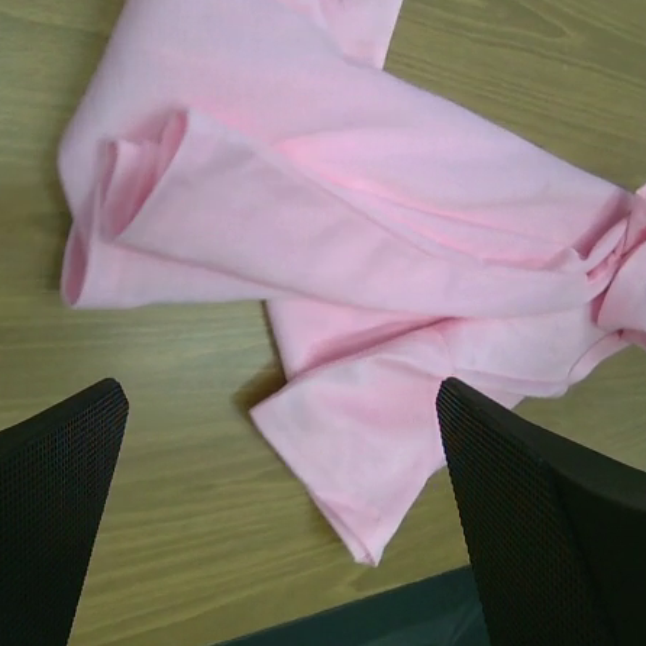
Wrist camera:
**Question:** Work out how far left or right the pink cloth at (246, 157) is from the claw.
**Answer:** Left by 0.7 in

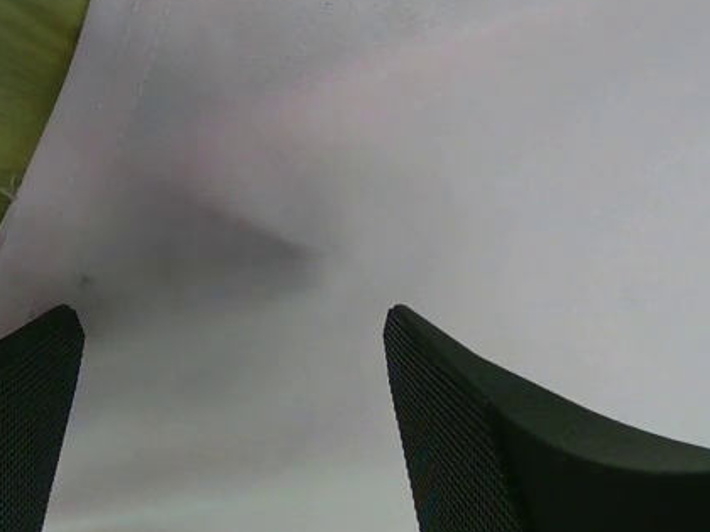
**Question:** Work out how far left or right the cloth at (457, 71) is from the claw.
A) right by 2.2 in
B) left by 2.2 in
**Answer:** A) right by 2.2 in

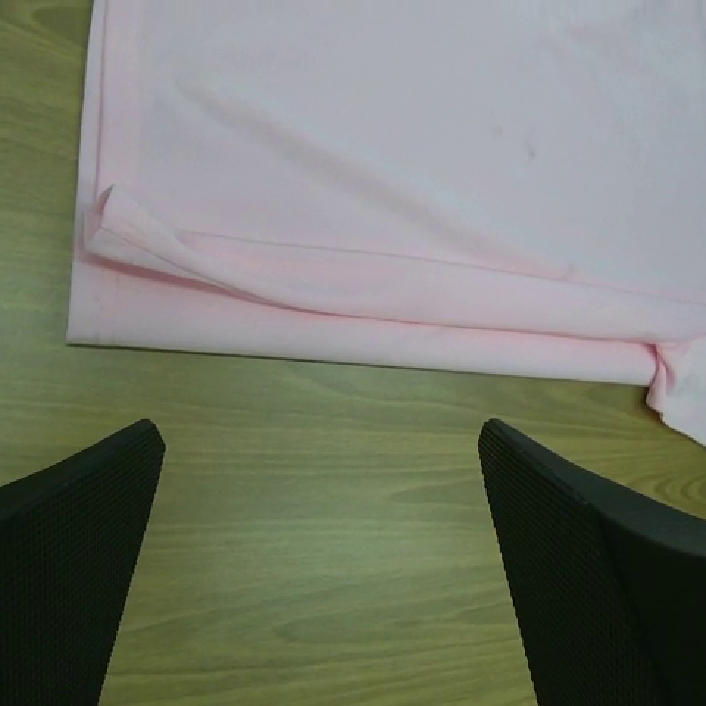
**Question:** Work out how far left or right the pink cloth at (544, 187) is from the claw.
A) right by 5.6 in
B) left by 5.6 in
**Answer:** A) right by 5.6 in

